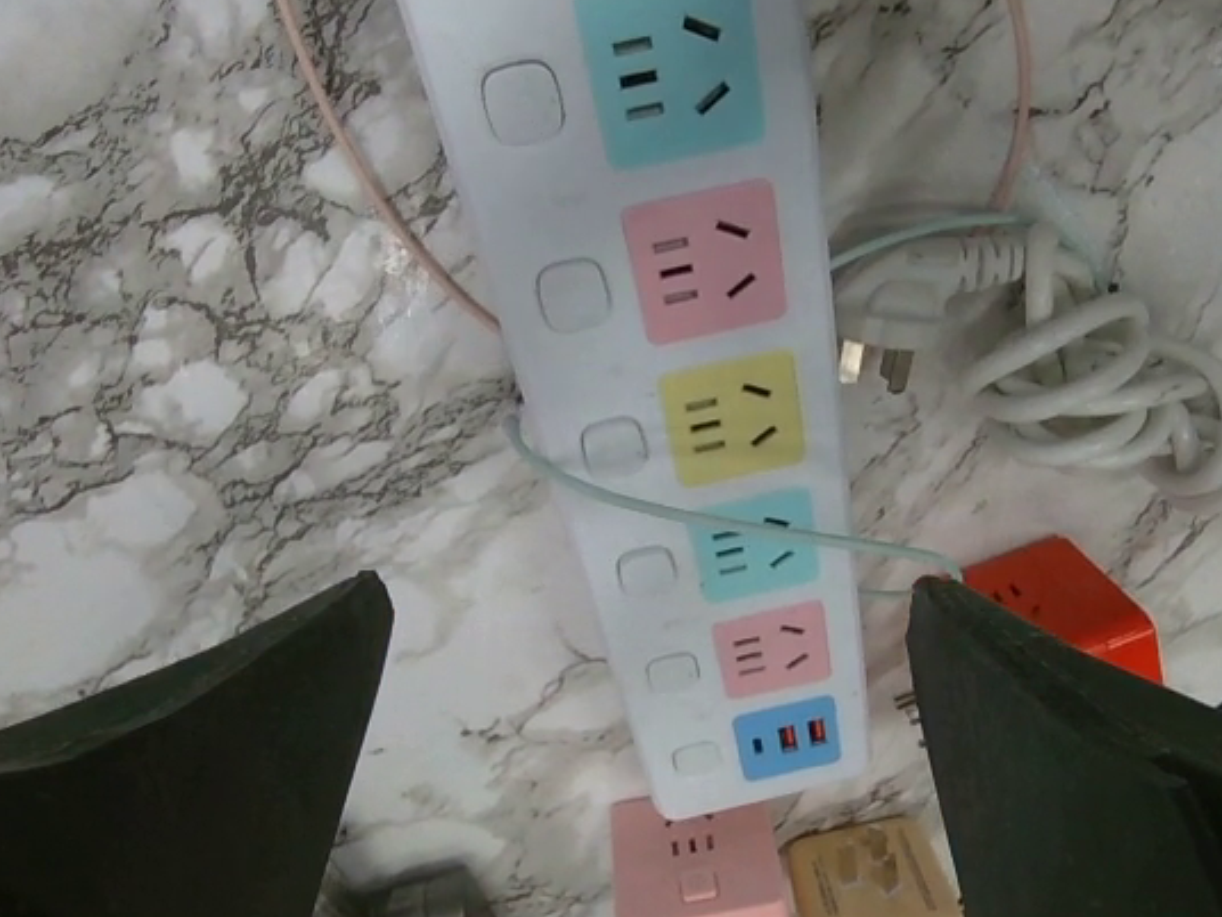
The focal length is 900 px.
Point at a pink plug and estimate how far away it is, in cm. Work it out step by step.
Pixel: (701, 913)
Edges: (616, 914), (787, 905)
Span in the image = √((787 − 616)² + (914 − 905)²) = 171 px
Physical span ≈ 5.8 cm
Depth = focal length × physical span ÷ span in the image = 900 × 5.8 ÷ 171 = 30.5 cm
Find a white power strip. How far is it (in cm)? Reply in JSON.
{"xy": [616, 74], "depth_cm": 18.0}
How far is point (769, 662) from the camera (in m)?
0.276
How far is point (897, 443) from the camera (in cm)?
29.8
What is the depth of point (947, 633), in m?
0.126
